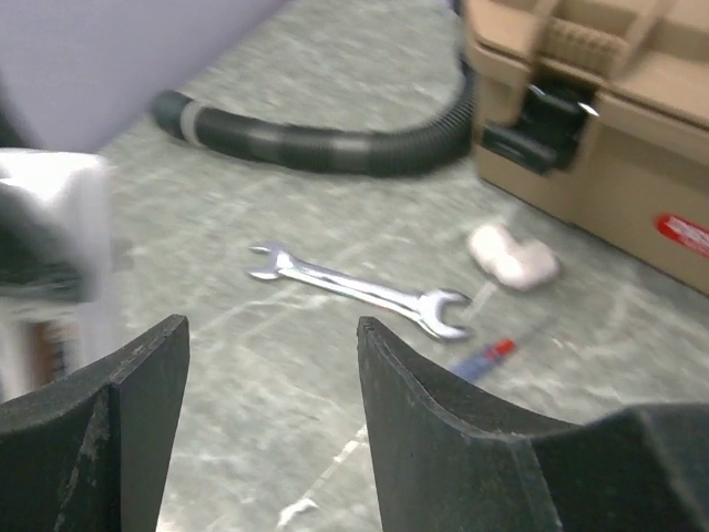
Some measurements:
The horizontal offset in the image from the tool tip to the screwdriver is 16.8 cm to the right.
Horizontally, the wrench is offset from the gripper to the right.
Projected onto the approach axis, the distance from the fingertips to the screwdriver comes to 11.2 cm.
